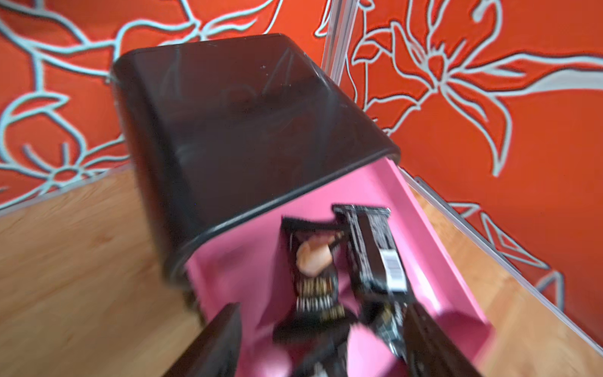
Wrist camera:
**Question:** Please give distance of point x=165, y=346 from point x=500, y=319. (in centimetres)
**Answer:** 38.2 centimeters

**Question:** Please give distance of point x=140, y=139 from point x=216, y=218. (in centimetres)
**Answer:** 9.0 centimeters

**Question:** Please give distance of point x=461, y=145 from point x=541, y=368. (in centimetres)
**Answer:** 28.6 centimeters

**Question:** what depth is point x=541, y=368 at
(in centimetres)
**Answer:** 28.6 centimeters

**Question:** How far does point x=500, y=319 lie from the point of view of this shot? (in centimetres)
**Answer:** 31.1 centimeters

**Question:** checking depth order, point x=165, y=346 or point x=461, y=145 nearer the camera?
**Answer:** point x=165, y=346

